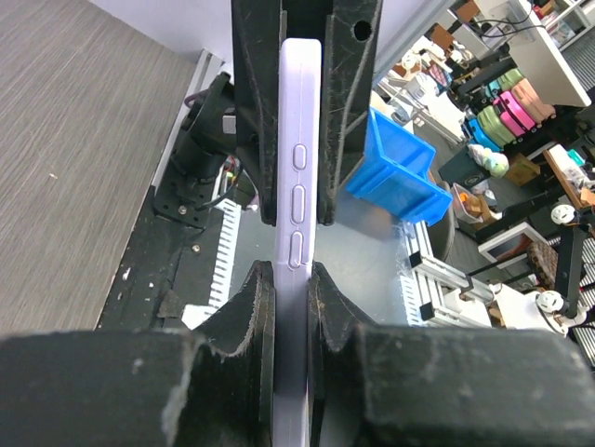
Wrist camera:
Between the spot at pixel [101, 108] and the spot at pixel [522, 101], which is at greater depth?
The spot at pixel [522, 101].
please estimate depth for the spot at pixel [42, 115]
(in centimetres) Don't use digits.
Forty-three centimetres.
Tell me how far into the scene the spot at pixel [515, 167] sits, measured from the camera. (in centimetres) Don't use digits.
Four hundred fifty-two centimetres.
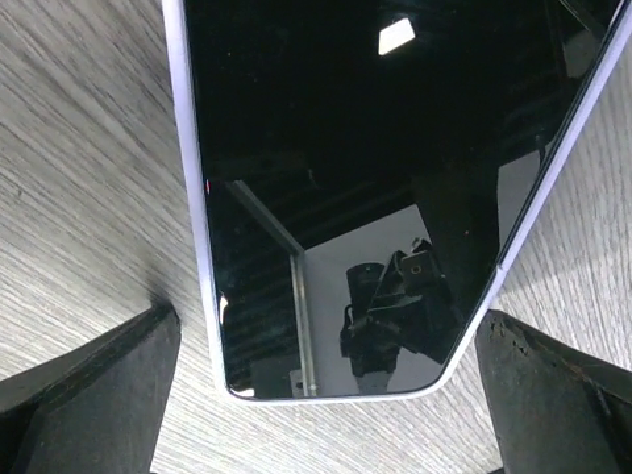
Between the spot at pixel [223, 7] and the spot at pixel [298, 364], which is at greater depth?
The spot at pixel [298, 364].
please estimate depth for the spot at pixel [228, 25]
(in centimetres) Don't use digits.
Nine centimetres.
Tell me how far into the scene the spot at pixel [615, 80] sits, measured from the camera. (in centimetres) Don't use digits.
Ten centimetres.
